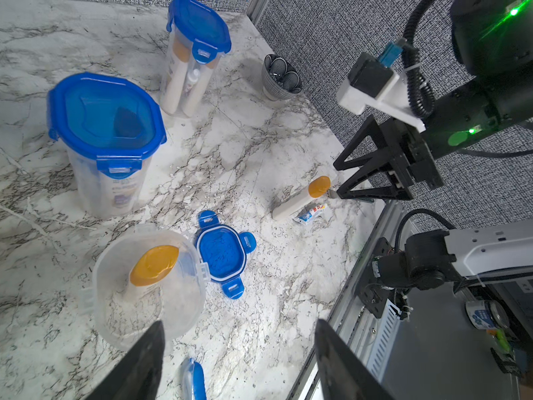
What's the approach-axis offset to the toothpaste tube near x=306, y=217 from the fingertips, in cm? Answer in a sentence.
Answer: Ignoring sideways offset, the toothpaste tube near x=306, y=217 is ahead of the fingertips along the gripper's axis by 32.3 centimetres.
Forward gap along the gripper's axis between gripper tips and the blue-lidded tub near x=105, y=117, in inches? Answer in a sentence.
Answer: Counting only the direction the gripper points, the blue-lidded tub near x=105, y=117 is ahead of the jaw tips by 5.2 inches.
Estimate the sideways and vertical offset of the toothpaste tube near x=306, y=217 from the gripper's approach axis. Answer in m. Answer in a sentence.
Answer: Aligning the claw with the toothpaste tube near x=306, y=217 in the gripper's frame takes 0.142 metres right and 0.136 metres down.
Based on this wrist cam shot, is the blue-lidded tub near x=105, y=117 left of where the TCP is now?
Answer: yes
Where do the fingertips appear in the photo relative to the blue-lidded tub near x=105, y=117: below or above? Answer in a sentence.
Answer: The fingertips appear below the blue-lidded tub near x=105, y=117 in the photo.
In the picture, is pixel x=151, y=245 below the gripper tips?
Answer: No.
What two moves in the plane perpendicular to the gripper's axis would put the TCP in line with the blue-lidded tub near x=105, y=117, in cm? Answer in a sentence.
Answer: The sideways and vertical offset from the gripper's axis to the blue-lidded tub near x=105, y=117 is 10.8 centimetres left and 6.4 centimetres up.
